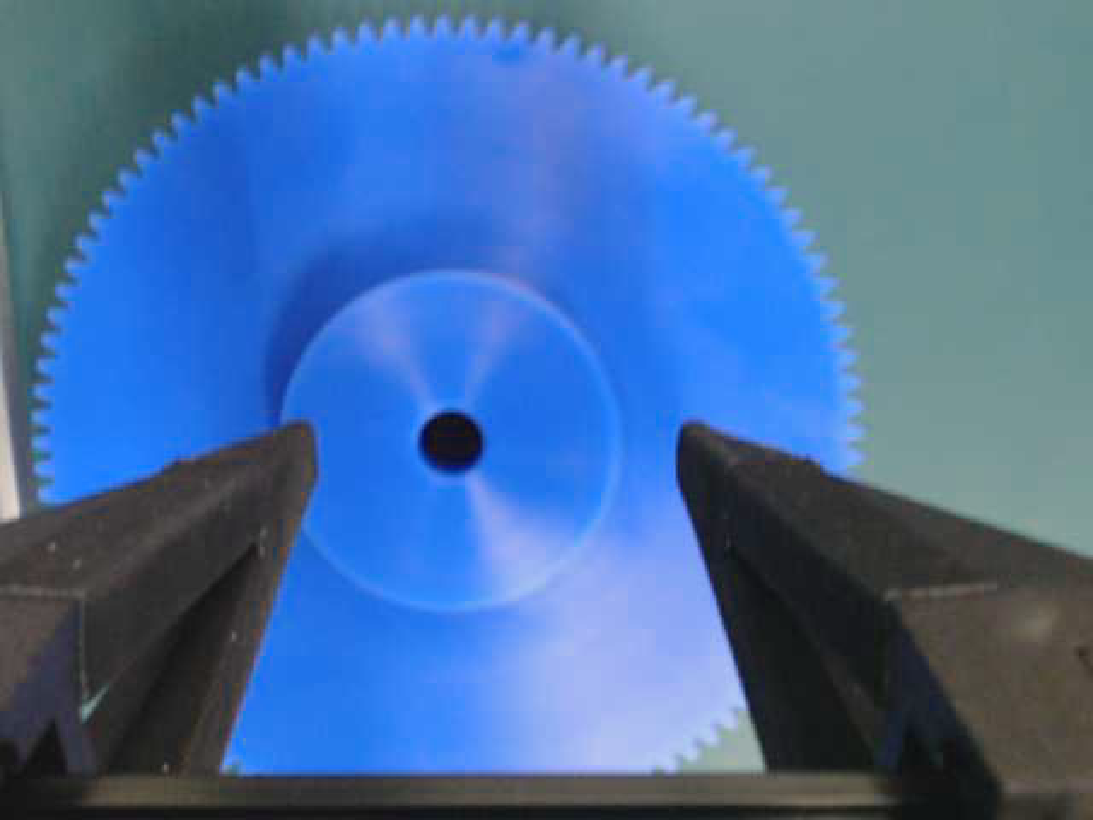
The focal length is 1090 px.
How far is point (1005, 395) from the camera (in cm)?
20.8
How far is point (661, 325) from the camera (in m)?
0.187
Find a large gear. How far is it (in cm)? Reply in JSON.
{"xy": [448, 427], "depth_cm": 18.7}
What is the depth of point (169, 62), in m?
0.200
